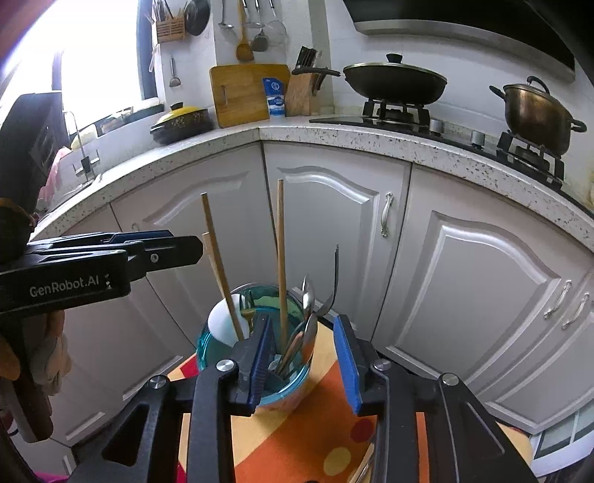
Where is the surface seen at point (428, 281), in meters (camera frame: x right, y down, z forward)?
(0.304, 0.041, 0.479)

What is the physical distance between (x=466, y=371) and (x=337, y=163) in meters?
0.69

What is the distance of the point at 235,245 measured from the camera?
0.74m

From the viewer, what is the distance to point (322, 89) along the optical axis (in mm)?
810

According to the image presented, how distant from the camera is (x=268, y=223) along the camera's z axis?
2.634 ft

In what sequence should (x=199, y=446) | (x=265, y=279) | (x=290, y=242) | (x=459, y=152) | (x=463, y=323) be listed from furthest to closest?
1. (x=265, y=279)
2. (x=290, y=242)
3. (x=463, y=323)
4. (x=459, y=152)
5. (x=199, y=446)

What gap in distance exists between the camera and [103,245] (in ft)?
0.26

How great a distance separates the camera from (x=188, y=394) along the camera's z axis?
63 millimetres

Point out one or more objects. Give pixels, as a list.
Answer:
- blown-out window [92, 56]

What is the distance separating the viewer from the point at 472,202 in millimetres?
316

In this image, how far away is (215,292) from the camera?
2.487ft

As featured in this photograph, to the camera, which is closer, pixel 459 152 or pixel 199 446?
pixel 199 446

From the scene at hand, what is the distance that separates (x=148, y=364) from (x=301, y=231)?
0.71 meters

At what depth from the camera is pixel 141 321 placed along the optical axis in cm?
55.9

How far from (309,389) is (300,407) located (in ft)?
0.10

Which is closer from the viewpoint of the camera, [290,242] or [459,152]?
[459,152]

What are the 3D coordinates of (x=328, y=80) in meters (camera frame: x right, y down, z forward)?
(0.138, -0.870, 0.828)
